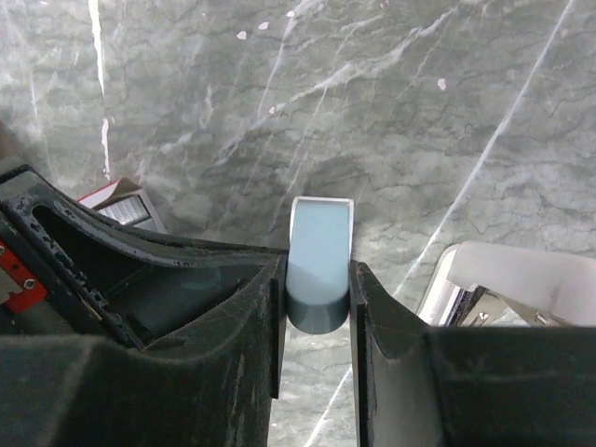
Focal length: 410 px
> Give me the range from the camera to point <587, 165>. Reply in plain English.
175 millimetres, roughly.
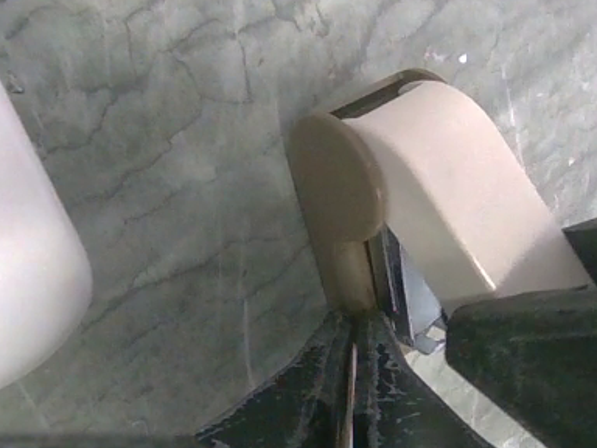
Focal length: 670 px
> Give me the range from the camera to point <212, 162>. Reply in plain English.
129 millimetres, roughly.
